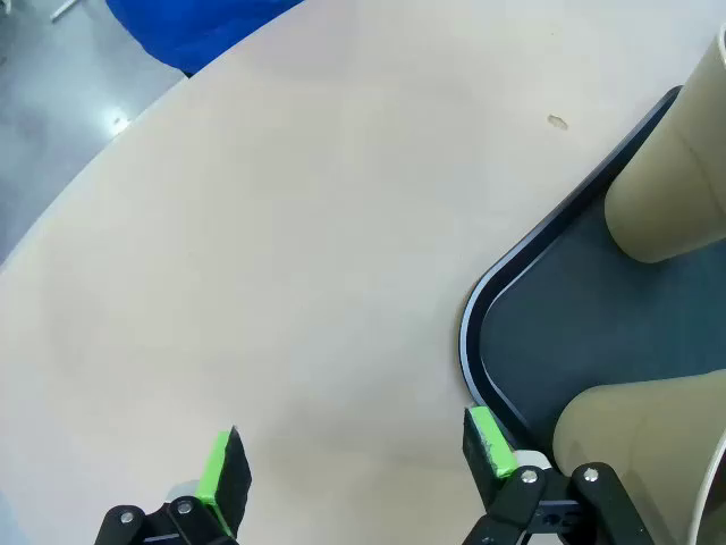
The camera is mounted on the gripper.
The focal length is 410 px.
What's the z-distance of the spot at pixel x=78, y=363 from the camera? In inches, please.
Maybe 10.4 in.
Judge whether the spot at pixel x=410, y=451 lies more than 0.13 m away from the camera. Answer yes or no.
Yes.
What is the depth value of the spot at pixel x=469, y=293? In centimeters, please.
24.3 cm, roughly.
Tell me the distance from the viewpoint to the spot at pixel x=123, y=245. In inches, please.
The depth is 10.9 in.
